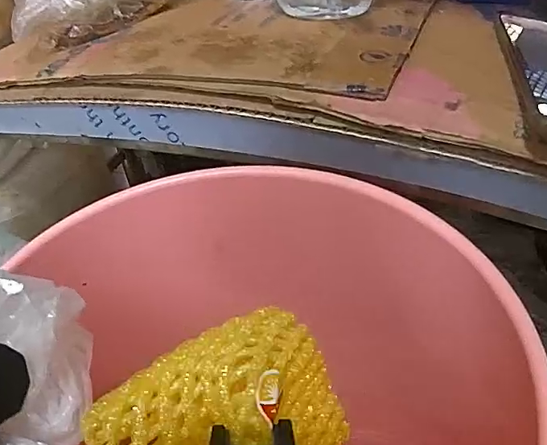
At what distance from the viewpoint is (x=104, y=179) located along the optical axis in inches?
24.35

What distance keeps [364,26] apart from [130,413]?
0.823 feet

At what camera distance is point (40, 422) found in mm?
105

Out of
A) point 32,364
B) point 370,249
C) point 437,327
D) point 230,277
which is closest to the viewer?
point 32,364

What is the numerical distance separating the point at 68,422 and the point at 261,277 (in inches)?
5.39

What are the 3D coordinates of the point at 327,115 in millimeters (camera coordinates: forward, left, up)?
(224, -25, 50)

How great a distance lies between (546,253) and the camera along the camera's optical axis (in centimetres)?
47.4

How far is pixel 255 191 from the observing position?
0.220 m

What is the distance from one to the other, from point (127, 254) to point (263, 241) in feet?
0.207

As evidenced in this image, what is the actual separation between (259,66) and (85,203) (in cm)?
40.9

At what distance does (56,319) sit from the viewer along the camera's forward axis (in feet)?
0.384

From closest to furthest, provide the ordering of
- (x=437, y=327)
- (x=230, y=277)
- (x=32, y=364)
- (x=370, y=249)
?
(x=32, y=364)
(x=437, y=327)
(x=370, y=249)
(x=230, y=277)

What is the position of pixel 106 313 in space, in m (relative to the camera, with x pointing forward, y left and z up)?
(0.224, 0.080, -0.042)

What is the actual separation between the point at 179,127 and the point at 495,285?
0.193 meters

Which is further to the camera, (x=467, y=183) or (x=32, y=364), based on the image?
(x=467, y=183)

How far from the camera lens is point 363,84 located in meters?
0.221

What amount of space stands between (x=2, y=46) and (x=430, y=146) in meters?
0.394

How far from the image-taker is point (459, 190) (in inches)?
8.47

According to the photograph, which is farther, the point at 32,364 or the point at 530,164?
the point at 530,164

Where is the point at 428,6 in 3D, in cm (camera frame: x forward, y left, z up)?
(31.1, -10.7, 15.3)

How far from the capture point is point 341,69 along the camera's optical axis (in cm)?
23.5

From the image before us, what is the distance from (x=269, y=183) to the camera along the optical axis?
0.218m

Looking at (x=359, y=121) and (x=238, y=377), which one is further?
(x=359, y=121)
